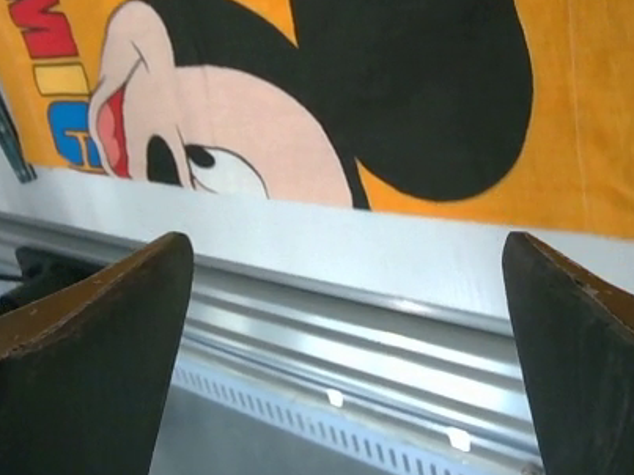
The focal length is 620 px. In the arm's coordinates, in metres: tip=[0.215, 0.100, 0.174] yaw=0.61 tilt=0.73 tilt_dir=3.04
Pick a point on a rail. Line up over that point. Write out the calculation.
Rail: at (378, 323)
Going straight down, the gripper lands at: (553, 78)
Gap right in the picture ≈ -0.095 m
Gap up in the picture ≈ -0.186 m
Picture right, in the arm's axes = (cos(yaw), sin(yaw)) = (cos(0.61), sin(0.61)) = (0.820, 0.573)
Picture up, in the arm's axes = (-sin(yaw), cos(yaw)) = (-0.573, 0.820)
Move = gap right × picture right + gap up × picture up = -0.095 × (0.820, 0.573) + (-0.186) × (-0.573, 0.820) = (0.029, -0.207) m
New position = tip + move = (0.215, 0.100) + (0.029, -0.207) = (0.244, -0.107) m
Length of the move = √(0.029² + (-0.207)²) = 0.209 m
Lined up before moving (within 0.02 m)? 0.209 ≥ 0.02, so no
